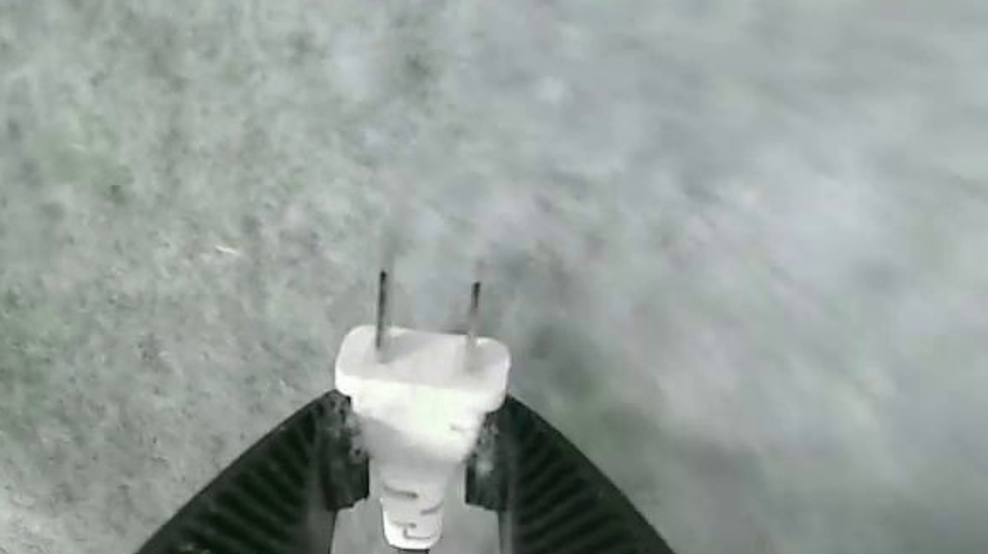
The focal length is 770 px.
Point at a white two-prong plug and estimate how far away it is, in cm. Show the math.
Pixel: (422, 388)
Opposite edges: (335, 367), (476, 434)
Size in pixels = √((476 - 335)² + (434 - 367)²) = 156 px
Physical size ≈ 2.5 cm
Depth = focal length · physical size / size in pixels = 770 · 2.5 / 156 = 12.3 cm
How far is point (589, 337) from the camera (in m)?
0.137
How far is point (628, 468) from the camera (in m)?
0.146
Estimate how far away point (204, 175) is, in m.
0.146
